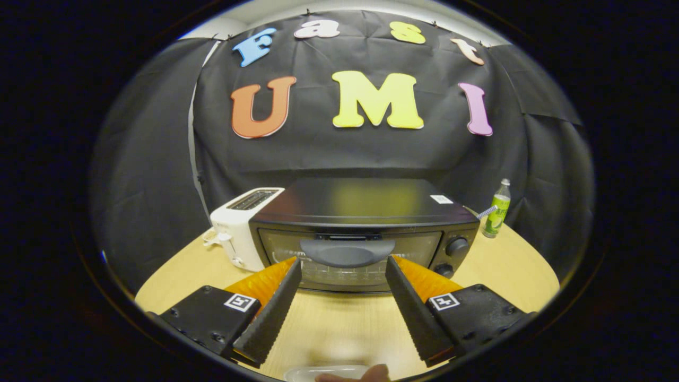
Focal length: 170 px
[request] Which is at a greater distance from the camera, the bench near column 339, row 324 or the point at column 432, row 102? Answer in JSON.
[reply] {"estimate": "point at column 432, row 102"}
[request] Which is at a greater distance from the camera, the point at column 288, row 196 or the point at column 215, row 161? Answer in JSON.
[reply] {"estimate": "point at column 215, row 161"}
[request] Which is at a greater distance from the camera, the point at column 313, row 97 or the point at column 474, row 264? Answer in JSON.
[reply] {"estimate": "point at column 313, row 97"}
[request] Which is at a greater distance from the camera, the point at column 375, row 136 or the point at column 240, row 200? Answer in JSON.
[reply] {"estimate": "point at column 375, row 136"}
